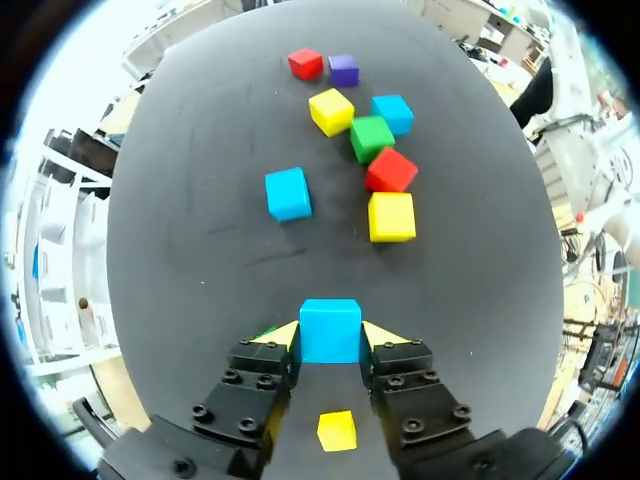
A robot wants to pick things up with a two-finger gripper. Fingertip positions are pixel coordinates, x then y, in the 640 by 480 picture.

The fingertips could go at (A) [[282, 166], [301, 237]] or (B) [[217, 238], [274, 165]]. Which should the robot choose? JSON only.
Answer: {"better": "A", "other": "misses"}

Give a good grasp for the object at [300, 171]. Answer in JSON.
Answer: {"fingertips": [[263, 206], [321, 192]]}

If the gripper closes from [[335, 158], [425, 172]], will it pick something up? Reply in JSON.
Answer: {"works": true}

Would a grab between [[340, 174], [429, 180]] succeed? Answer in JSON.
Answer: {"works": true}

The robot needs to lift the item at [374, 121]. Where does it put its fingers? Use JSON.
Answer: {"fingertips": [[342, 157], [419, 170]]}

